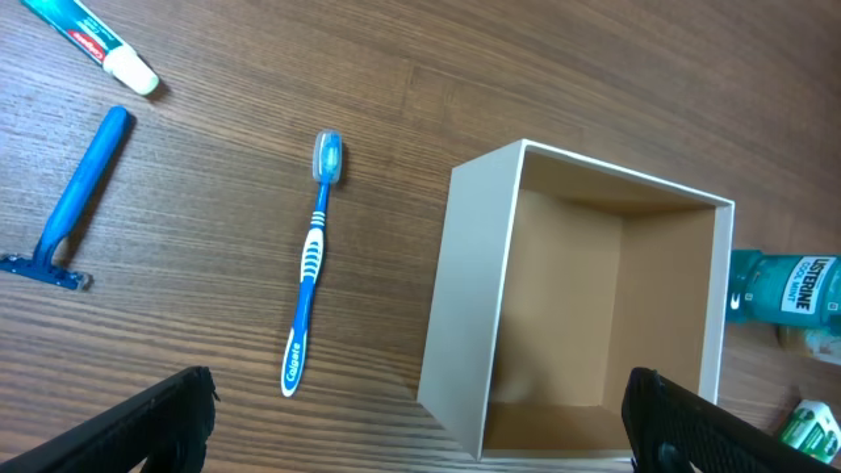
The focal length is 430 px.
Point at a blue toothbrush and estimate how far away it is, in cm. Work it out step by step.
Pixel: (329, 142)
Endpoints: (293, 393), (331, 130)
Apparent span = √((331 - 293)² + (393 - 130)²) = 266 px
Actual span ≈ 18.2 cm
Distance from the camera = focal length × actual span / apparent span = 430 × 18.2 / 266 = 29.4 cm
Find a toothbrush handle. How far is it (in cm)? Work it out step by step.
Pixel: (313, 247)
Endpoints: (287, 396), (319, 212)
Apparent span = √((319 - 287)² + (396 - 212)²) = 187 px
Actual span ≈ 12.8 cm
Distance from the camera = focal length × actual span / apparent span = 430 × 12.8 / 187 = 29.4 cm
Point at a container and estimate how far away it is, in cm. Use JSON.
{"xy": [585, 256], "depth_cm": 38.5}
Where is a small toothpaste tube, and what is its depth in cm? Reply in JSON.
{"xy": [103, 51], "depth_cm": 24.8}
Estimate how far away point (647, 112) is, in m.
0.418
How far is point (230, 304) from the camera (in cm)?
28.6
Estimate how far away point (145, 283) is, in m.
0.270
